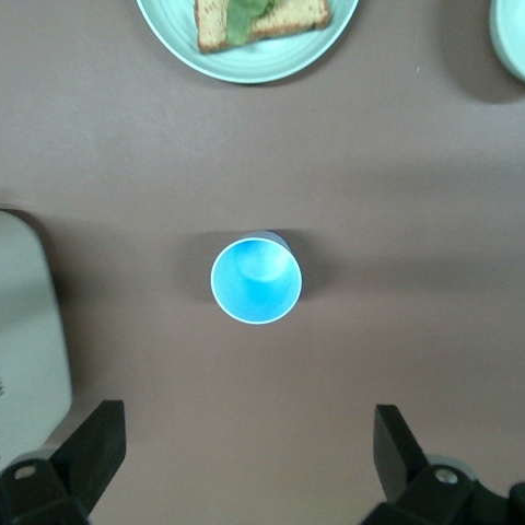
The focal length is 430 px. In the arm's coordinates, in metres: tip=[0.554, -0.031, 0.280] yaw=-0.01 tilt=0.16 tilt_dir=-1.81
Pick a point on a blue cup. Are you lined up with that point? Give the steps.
Blue cup: pixel (255, 276)
Spot straight below the gripper: (276, 261)
Error right in the image ≈ -0.022 m
Error up in the image ≈ -0.016 m
Image right, in the arm's axes = (cos(yaw), sin(yaw)) = (cos(-0.01), sin(-0.01)) = (1.000, -0.010)
Image up, in the arm's axes = (-sin(yaw), cos(yaw)) = (0.010, 1.000)
Move = error right × image right + error up × image up = -0.022 × (1.000, -0.010) + (-0.016) × (0.010, 1.000) = (-0.022, -0.016) m
Goal = tip + move = (0.554, -0.031) + (-0.022, -0.016) = (0.532, -0.047) m
Distance to move = √((-0.022)² + (-0.016)²) = 0.027 m
Lined up (within 0.02 m)? 0.027 ≥ 0.02, so no
